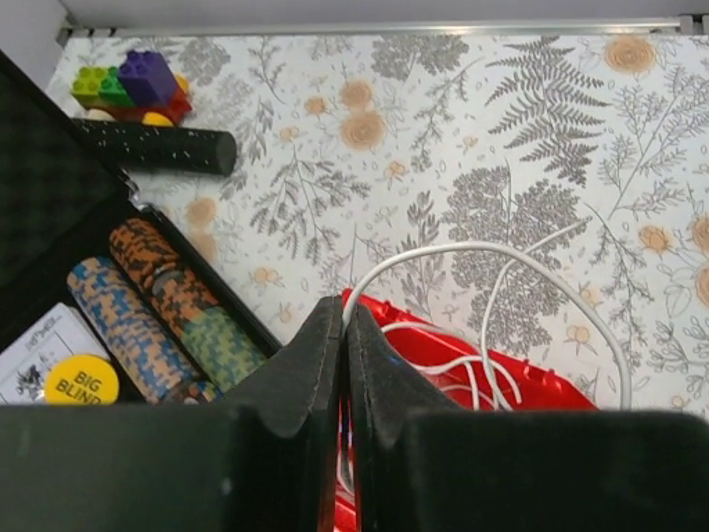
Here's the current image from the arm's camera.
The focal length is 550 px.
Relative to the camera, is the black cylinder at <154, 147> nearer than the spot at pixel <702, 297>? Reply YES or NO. NO.
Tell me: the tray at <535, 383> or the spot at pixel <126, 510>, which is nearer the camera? The spot at pixel <126, 510>.
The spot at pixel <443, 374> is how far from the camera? Approx. 32.9cm.
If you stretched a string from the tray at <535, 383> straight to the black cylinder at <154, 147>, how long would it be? Approx. 36.8cm.
